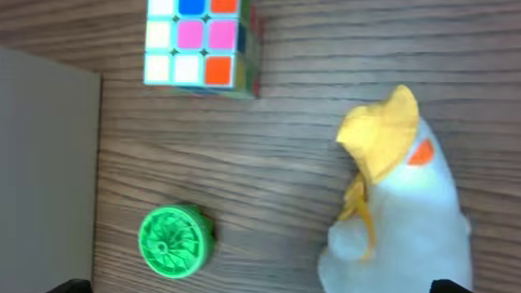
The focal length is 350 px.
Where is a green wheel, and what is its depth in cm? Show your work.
Location: (175, 241)
Edge pixels: (138, 242), (212, 242)
Apparent size = 212 - 138 = 74 px
Actual size ≈ 5.3 cm
Distance from the camera = focal length × actual size / apparent size = 350 × 5.3 / 74 = 25.1 cm
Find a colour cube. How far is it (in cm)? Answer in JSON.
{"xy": [204, 30], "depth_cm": 19.4}
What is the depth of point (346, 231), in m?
0.176
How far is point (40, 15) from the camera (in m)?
0.287
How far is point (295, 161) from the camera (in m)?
0.242
